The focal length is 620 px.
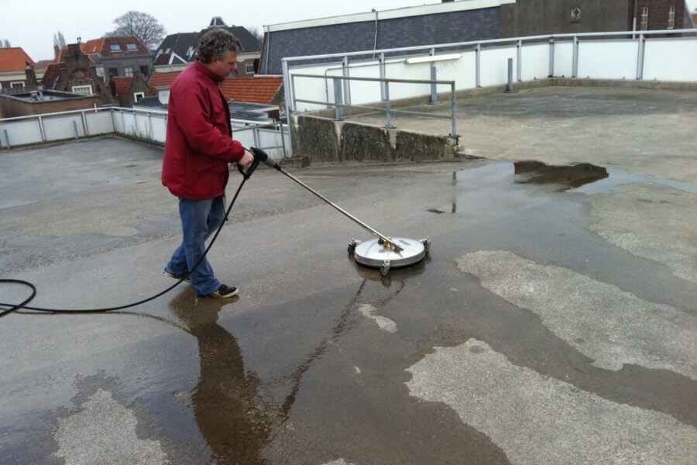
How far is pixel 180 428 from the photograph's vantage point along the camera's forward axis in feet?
9.84

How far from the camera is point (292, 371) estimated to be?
3.45m

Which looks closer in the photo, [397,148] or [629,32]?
[397,148]

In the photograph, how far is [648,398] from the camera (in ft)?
9.78

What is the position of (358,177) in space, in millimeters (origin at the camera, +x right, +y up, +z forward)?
(136, 769, 8695)

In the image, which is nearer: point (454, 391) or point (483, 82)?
point (454, 391)

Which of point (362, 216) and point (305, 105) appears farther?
point (305, 105)

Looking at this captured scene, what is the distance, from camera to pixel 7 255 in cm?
620

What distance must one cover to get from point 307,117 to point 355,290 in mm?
8244

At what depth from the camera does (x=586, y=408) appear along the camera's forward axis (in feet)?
9.64

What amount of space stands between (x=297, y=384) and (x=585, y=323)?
1785mm

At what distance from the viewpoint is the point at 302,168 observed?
465 inches

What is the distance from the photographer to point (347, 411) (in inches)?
119

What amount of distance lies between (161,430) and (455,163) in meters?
6.33

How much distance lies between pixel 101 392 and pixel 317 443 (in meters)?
1.34

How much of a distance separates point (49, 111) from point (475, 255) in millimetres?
46569

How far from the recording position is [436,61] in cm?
1387

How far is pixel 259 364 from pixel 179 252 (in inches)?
60.5

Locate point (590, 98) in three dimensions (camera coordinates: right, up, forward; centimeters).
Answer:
(516, 285, 1316)

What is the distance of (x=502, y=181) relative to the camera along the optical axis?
721 cm

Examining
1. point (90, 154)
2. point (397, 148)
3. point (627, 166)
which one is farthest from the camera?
point (90, 154)

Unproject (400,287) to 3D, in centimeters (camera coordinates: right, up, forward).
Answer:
(37, -40, 448)

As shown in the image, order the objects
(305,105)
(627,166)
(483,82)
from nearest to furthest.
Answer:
(627,166) → (305,105) → (483,82)
